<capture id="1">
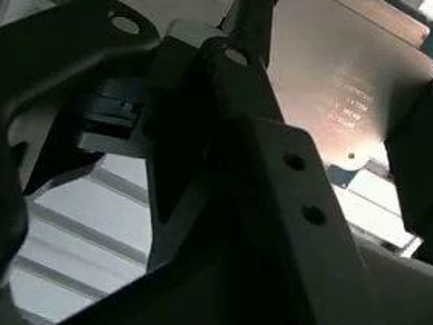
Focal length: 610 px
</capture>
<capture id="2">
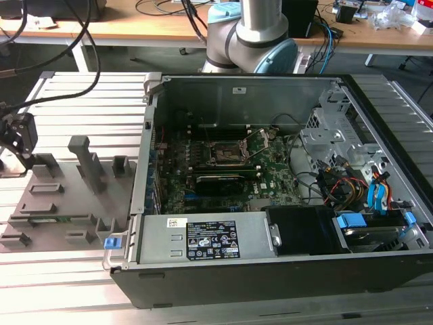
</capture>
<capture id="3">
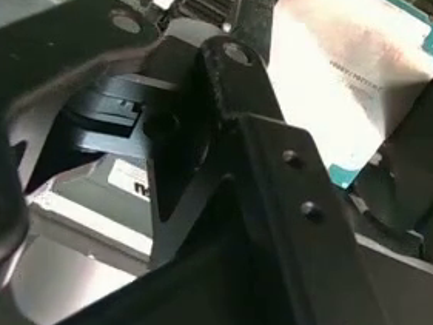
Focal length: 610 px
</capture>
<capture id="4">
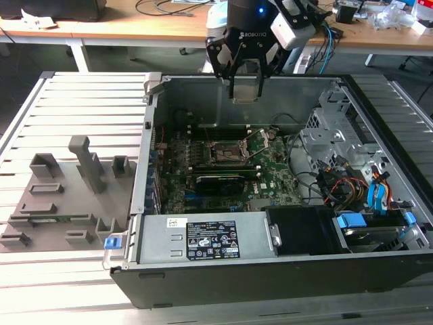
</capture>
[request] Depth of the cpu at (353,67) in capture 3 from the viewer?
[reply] Around 14.1 cm.
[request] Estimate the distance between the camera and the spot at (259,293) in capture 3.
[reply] Somewhere near 7.4 cm.
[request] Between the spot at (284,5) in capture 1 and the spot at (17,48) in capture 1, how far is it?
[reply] Looks like 6.3 cm.
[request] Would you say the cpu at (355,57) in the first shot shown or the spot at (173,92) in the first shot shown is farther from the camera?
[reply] It would be the cpu at (355,57) in the first shot shown.
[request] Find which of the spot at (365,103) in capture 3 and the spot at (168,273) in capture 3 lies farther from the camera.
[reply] Looks like the spot at (365,103) in capture 3.
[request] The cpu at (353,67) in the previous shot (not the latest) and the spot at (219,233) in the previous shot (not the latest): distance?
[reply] Just about 7.4 cm.
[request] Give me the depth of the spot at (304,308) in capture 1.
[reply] The spot at (304,308) in capture 1 sits about 6.5 cm away.
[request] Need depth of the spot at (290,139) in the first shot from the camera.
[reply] 9.0 cm or so.
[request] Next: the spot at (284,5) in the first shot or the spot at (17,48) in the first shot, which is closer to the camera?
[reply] The spot at (17,48) in the first shot is nearer the lens.
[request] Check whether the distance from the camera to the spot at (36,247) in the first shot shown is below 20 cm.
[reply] no
